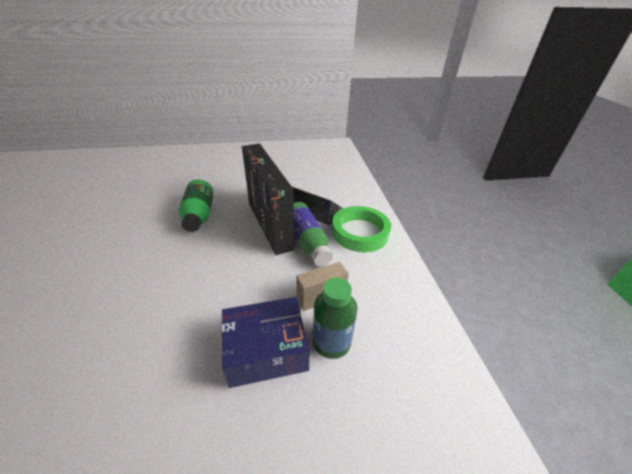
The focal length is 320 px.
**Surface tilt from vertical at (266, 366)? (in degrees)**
0

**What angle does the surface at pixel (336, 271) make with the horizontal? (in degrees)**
2

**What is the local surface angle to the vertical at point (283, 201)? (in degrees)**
0

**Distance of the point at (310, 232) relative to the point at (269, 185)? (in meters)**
0.099

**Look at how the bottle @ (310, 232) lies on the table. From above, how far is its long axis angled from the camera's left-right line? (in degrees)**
68

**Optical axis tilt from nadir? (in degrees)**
50

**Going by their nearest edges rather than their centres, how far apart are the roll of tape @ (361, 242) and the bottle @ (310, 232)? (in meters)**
0.024

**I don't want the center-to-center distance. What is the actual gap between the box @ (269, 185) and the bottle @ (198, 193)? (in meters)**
0.064

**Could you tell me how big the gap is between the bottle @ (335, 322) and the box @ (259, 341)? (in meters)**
0.012

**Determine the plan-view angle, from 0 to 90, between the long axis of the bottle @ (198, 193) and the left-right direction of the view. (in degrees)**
83

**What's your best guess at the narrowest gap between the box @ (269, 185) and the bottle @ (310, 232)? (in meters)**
0.006

